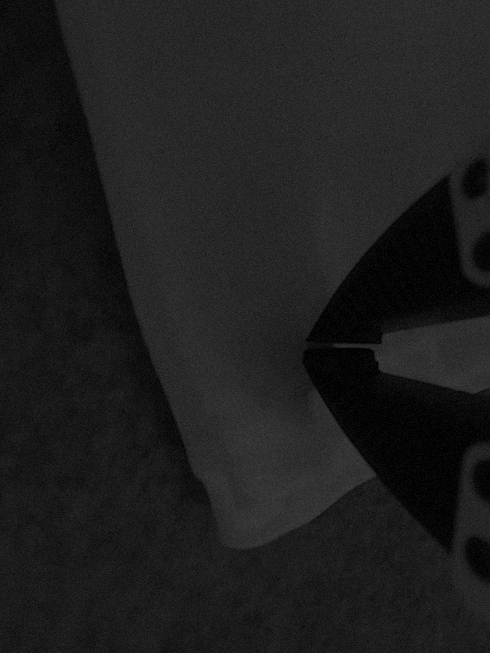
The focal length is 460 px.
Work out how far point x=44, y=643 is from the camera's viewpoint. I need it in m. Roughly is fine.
Estimated at 0.11 m.

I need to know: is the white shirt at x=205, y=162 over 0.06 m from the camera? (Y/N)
Y

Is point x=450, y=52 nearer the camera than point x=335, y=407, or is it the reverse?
It's point x=335, y=407.

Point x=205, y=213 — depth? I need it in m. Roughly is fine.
0.12 m or so.

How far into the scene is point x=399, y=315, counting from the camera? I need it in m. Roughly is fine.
That's 0.10 m.

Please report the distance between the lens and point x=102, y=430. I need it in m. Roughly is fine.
The camera is 0.12 m from point x=102, y=430.

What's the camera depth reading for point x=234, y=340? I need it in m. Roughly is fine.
About 0.13 m from the camera.

